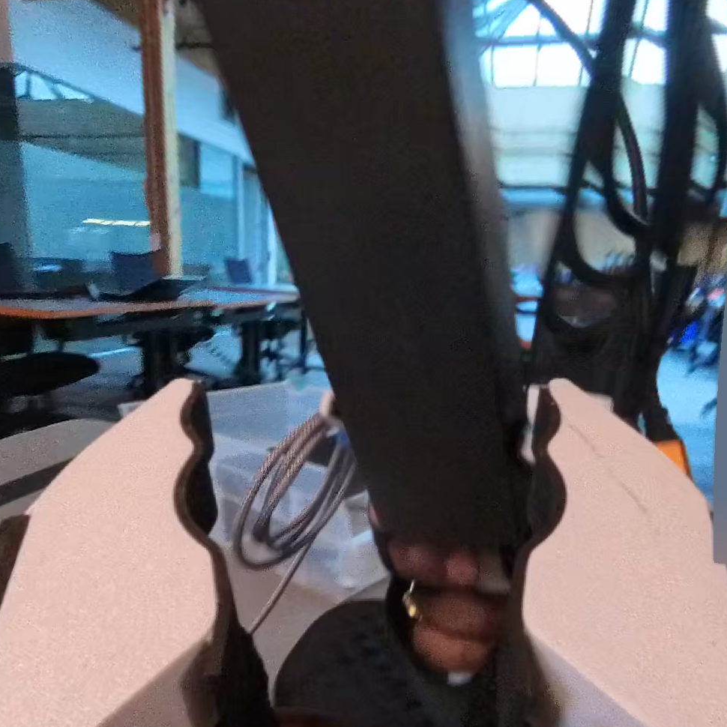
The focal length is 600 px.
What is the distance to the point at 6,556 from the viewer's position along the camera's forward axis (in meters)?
0.080

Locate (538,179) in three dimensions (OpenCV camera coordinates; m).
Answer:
(1.432, -1.456, 5.055)

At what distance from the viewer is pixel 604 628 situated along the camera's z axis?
0.222ft

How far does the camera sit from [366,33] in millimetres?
111

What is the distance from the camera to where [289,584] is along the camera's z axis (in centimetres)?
44.0

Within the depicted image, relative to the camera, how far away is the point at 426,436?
15.4 cm

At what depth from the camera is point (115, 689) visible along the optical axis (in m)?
0.062

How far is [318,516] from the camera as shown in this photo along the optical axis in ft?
0.741

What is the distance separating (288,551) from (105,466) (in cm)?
16.3

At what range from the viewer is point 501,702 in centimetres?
21.3

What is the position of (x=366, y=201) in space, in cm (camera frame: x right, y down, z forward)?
(0.1, -3.2, 12.7)

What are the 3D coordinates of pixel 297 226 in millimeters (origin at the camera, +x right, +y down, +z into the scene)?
(-14, -29, 136)

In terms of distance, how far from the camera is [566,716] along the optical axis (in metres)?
0.063
